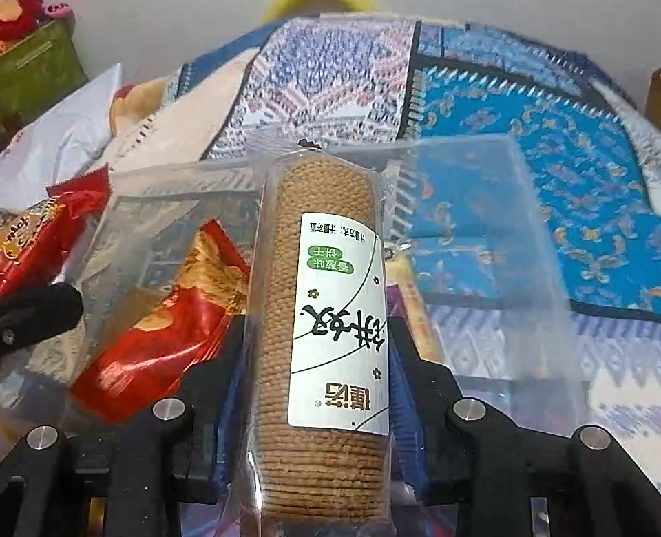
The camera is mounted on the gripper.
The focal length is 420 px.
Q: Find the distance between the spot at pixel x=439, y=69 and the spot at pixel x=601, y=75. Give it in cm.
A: About 33 cm apart.
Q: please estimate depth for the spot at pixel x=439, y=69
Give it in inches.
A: Depth: 15 in.
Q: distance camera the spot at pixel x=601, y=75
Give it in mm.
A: It's roughly 484 mm from the lens.
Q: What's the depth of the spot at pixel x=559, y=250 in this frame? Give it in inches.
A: Roughly 9 in.
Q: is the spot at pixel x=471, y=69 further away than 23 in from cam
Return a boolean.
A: false
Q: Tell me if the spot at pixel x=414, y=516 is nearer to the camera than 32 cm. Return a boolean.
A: true
